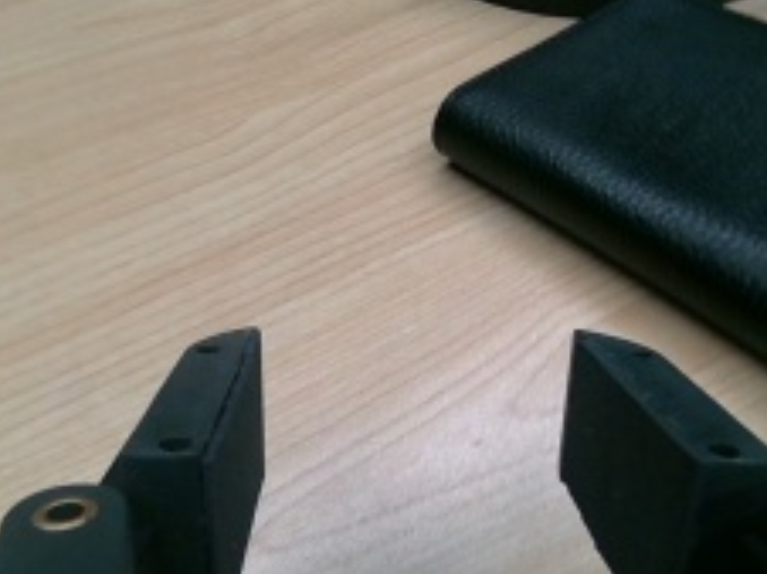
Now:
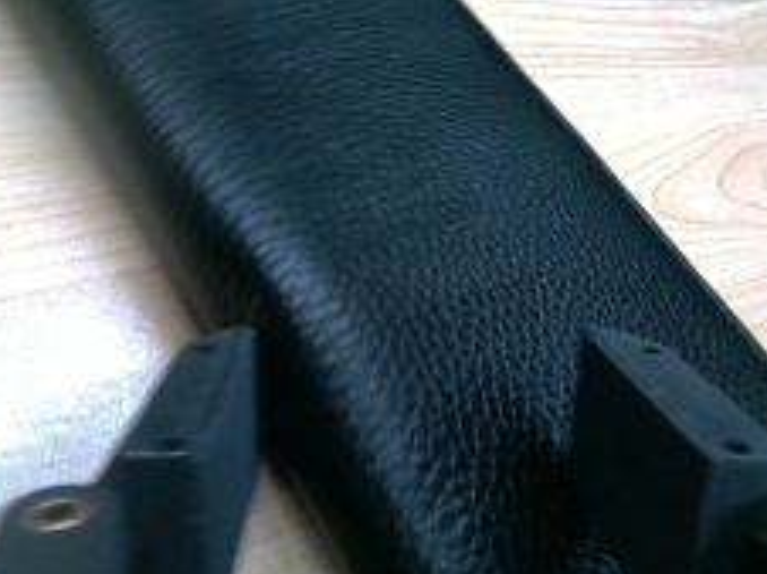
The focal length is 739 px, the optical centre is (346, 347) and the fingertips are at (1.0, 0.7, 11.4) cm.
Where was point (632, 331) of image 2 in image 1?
out of view
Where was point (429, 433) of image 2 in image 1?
out of view
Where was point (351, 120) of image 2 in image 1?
out of view
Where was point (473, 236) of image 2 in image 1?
out of view
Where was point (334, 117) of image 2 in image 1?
[759, 157]
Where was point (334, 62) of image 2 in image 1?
[730, 119]
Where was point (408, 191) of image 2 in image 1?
out of view
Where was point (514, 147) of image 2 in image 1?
out of view
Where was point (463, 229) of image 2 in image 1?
out of view
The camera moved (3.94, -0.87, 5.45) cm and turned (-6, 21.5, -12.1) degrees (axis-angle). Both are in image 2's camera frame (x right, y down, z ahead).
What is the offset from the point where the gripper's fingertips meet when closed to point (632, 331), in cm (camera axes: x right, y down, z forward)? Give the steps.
Match in image 1: out of view, so can't triangulate
Depth ≈ 11.3 cm
Right of the camera = (x - centre x) * depth / focal length = (632 - 346) * 11.3 / 739 = 4.4 cm
Down from the camera = (y - centre y) * depth / focal length = (331 - 347) * 11.3 / 739 = -0.2 cm
From the fingertips = (right, down, depth) - fingertips = (4.4, -0.2, 11.3) - (1.0, 0.7, 11.4) = (3.4, -0.9, -0.1) cm
Between the fingers? maybe
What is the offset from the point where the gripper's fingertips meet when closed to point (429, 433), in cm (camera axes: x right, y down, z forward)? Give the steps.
Match in image 1: out of view, so can't triangulate
Depth ≈ 9.1 cm
Right of the camera = (x - centre x) * depth / focal length = (429 - 346) * 9.1 / 739 = 1.0 cm
Down from the camera = (y - centre y) * depth / focal length = (433 - 347) * 9.1 / 739 = 1.1 cm
From the fingertips = (right, down, depth) - fingertips = (1.0, 1.1, 9.1) - (1.0, 0.7, 11.4) = (0.0, 0.4, -2.3) cm
Between the fingers? yes
